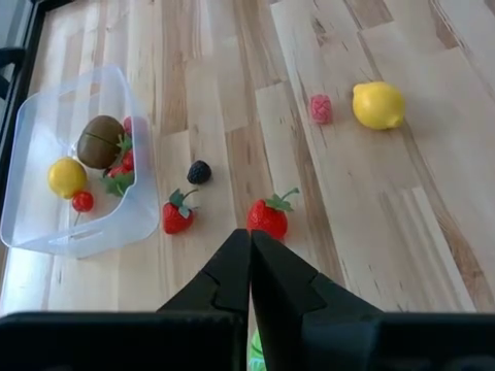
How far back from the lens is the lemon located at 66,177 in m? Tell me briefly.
Close to 0.382 m.

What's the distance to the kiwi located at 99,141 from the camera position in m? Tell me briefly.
Somewhere near 0.383 m.

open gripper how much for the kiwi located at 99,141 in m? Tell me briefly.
Best guess: 0.049 m.

